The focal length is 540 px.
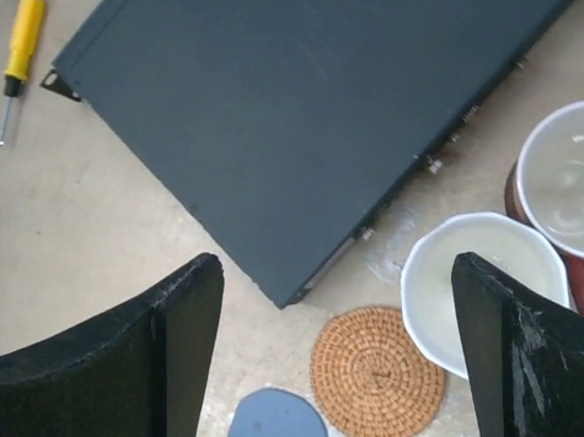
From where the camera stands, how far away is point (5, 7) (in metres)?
0.546

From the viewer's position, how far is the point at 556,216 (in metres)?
0.342

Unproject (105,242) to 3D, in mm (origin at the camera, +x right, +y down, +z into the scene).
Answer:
(-160, 20, 480)

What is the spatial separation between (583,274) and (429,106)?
0.146m

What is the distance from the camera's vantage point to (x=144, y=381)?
9.4 centimetres

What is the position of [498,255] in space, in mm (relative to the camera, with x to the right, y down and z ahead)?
(109, 20, 273)

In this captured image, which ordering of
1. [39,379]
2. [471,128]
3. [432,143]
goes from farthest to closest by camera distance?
[471,128]
[432,143]
[39,379]

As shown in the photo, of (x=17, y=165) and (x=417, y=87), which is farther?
(x=17, y=165)

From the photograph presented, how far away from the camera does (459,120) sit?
0.353m

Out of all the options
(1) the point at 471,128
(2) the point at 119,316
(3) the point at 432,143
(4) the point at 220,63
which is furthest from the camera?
(4) the point at 220,63

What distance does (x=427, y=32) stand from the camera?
0.355 meters

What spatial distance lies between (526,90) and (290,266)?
212 millimetres

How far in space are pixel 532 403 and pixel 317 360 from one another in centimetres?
32.5

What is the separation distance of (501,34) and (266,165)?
0.183 metres

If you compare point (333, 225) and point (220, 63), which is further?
point (220, 63)

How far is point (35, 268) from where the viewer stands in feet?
1.649

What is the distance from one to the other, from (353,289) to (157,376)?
0.310 metres

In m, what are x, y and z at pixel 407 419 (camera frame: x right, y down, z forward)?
(0.082, 0.142, 0.375)

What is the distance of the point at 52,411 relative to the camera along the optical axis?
0.066m

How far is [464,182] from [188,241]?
0.227 m

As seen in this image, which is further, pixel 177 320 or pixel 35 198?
pixel 35 198

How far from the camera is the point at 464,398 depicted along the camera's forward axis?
1.203 feet

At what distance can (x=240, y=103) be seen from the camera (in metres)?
0.398
